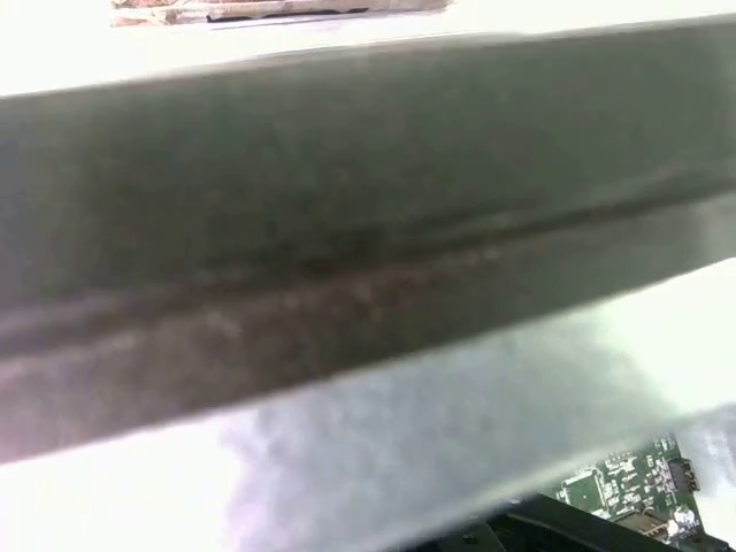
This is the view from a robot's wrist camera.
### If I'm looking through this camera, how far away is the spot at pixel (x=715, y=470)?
around 0.21m

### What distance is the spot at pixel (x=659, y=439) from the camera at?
around 0.19m

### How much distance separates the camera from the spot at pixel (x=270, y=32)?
around 0.20m

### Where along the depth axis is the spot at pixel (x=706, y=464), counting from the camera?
around 0.21m

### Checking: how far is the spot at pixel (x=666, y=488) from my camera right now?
around 0.19m

